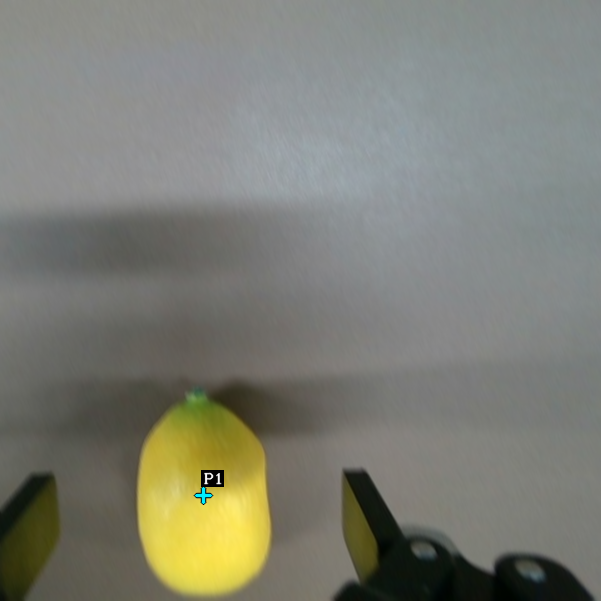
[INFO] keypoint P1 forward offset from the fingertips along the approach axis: 1.1 inches.
